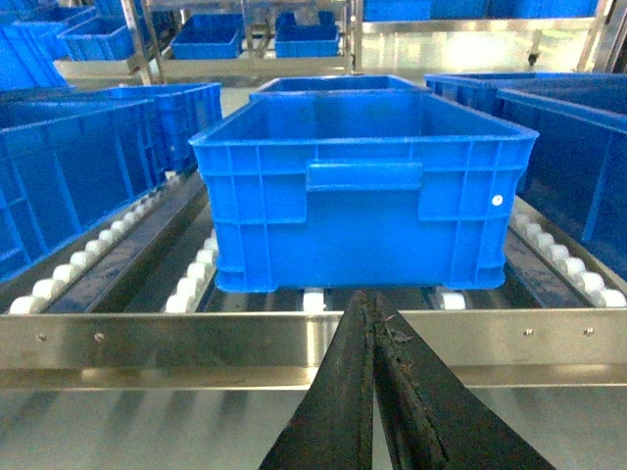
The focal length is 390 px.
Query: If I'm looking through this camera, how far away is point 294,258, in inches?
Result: About 15.8 in.
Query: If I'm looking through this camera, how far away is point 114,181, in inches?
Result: About 25.4 in.
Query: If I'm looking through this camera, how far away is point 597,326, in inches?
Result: About 14.0 in.
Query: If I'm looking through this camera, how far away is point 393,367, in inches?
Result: About 3.0 in.
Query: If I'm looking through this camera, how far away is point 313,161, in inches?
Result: About 13.8 in.
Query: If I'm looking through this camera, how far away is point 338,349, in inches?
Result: About 3.2 in.
